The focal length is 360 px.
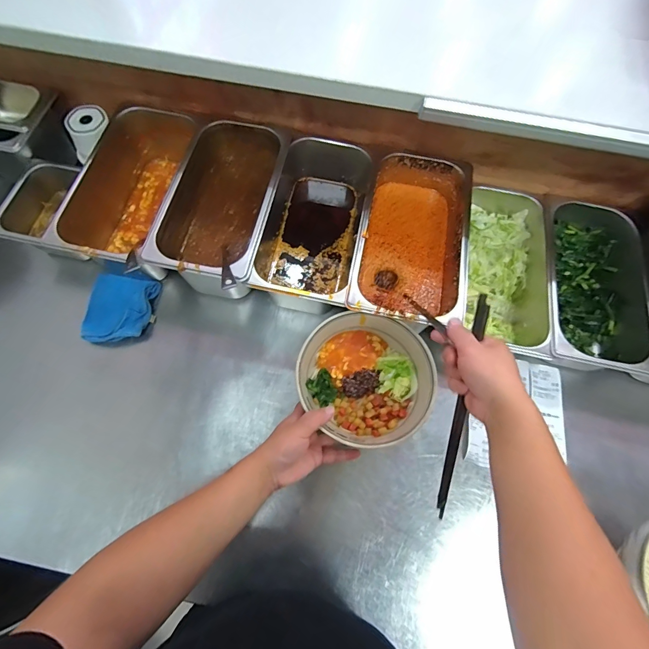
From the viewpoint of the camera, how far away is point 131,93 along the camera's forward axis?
669 mm

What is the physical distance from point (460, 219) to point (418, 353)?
23.9 cm

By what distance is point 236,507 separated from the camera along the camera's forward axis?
424mm

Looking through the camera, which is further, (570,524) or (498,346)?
(498,346)

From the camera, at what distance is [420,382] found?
56.3 centimetres

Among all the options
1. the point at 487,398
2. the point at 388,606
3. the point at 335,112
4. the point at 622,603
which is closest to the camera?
the point at 622,603

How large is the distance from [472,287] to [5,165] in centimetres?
97.6

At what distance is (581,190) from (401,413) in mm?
526

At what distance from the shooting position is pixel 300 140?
64.7 cm

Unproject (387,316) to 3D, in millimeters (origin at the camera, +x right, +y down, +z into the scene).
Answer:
(93, -13, 540)

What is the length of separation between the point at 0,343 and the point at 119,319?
379mm

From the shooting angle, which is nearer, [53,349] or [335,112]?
[335,112]

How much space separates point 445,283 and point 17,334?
2.968ft

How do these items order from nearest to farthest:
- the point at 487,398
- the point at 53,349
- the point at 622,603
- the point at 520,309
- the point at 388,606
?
the point at 622,603, the point at 487,398, the point at 388,606, the point at 520,309, the point at 53,349

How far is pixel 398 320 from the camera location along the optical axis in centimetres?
54.3

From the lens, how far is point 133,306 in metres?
0.642

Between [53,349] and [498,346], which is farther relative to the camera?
[53,349]

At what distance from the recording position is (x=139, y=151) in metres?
0.707

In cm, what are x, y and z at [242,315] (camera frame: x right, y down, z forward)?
(-15.7, -1.8, 69.8)

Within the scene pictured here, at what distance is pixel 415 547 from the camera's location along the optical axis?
0.563 meters

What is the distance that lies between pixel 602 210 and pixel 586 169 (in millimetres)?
110

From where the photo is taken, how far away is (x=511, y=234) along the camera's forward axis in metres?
0.719

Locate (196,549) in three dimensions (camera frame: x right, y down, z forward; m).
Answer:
(-0.133, 0.234, 0.380)
